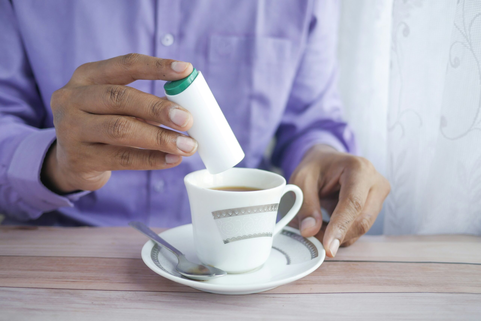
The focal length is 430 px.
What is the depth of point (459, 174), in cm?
43.7
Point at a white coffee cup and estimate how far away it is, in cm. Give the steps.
Pixel: (237, 216)
Opposite edges: (200, 260), (274, 173)
Size in pixels = √((274 - 200)² + (260 - 173)²) = 114 px
Real size ≈ 9.1 cm
Depth = focal length · real size / size in pixels = 430 · 9.1 / 114 = 34.3 cm
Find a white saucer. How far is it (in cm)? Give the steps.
Pixel: (257, 280)
Opposite edges: (142, 259), (321, 262)
Size in pixels = √((321 - 142)² + (262 - 259)²) = 179 px
Real size ≈ 14.7 cm
Depth = focal length · real size / size in pixels = 430 · 14.7 / 179 = 35.3 cm
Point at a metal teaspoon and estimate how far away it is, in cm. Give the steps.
Pixel: (182, 260)
Opposite edges: (130, 222), (211, 278)
Size in pixels = √((211 - 130)² + (278 - 222)²) = 98 px
Real size ≈ 7.8 cm
Depth = focal length · real size / size in pixels = 430 · 7.8 / 98 = 34.2 cm
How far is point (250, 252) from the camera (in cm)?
34.2
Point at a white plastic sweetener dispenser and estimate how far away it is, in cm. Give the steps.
Pixel: (206, 123)
Opposite edges: (184, 78), (230, 167)
Size in pixels = √((230 - 184)² + (167 - 78)²) = 100 px
Real size ≈ 7.7 cm
Depth = focal length · real size / size in pixels = 430 · 7.7 / 100 = 33.1 cm
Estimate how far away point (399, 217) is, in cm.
51.5
